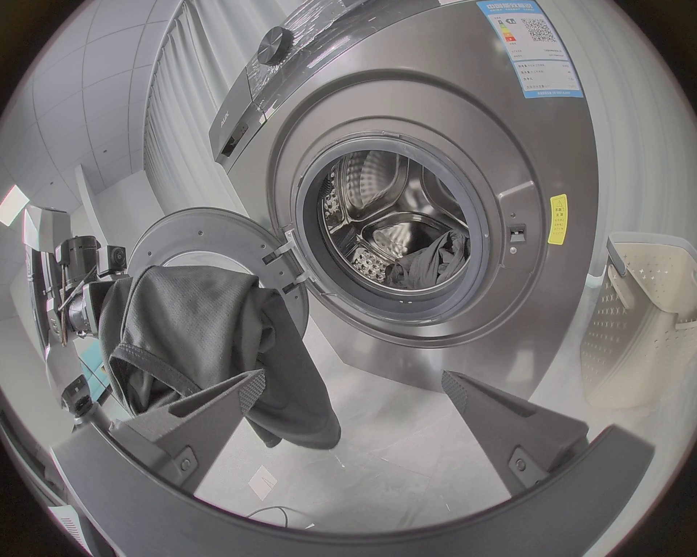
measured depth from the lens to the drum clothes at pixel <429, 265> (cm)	42.8
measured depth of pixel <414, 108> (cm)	14.6
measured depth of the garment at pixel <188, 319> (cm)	11.0
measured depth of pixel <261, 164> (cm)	28.6
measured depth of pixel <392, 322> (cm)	37.6
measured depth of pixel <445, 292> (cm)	32.1
